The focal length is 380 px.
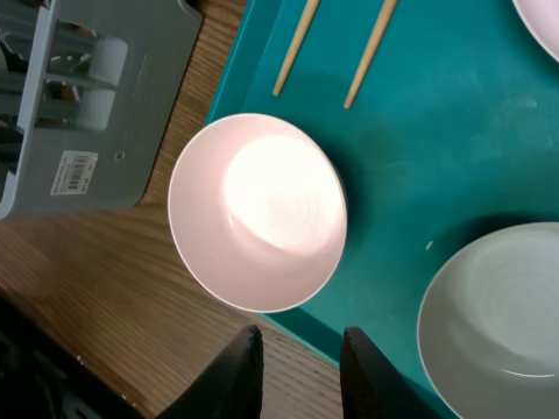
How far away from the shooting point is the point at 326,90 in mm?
242

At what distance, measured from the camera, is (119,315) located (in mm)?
359

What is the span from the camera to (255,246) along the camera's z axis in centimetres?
27.7

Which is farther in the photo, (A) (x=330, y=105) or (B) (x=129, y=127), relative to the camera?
(B) (x=129, y=127)

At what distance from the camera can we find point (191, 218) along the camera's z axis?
0.259 meters

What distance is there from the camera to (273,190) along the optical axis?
0.266 metres

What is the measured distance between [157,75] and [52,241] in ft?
0.713

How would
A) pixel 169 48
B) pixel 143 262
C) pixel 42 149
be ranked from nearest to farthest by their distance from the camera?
pixel 42 149, pixel 169 48, pixel 143 262

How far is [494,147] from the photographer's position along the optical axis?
0.207 metres

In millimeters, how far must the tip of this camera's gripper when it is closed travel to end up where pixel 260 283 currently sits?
160

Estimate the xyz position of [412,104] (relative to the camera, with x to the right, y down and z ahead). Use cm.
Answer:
(8.0, -6.3, 22.1)

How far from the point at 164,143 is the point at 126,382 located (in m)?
0.235

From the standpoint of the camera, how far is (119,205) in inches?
12.12

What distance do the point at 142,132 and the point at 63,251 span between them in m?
0.173

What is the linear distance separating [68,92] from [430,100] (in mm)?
214

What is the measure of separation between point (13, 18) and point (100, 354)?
29.5cm

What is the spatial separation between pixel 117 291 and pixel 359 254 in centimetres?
23.3

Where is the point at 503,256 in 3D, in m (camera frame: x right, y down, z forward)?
(0.129, 0.027, 0.209)

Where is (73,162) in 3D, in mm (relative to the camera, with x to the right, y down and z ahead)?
(-133, -31, 251)

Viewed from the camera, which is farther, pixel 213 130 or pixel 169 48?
pixel 169 48

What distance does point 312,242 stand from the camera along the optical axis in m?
0.259

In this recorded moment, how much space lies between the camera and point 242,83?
261mm

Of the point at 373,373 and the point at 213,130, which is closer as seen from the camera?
the point at 373,373

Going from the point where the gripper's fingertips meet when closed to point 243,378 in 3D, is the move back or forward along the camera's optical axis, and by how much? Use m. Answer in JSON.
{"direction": "back", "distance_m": 0.023}

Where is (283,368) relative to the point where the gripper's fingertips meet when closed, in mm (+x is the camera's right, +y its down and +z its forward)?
(-1, 89, 199)

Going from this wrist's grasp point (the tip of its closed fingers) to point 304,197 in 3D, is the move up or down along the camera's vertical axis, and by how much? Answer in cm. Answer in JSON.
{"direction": "up", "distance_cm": 4.3}

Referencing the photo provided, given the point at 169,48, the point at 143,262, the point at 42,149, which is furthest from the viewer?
the point at 143,262
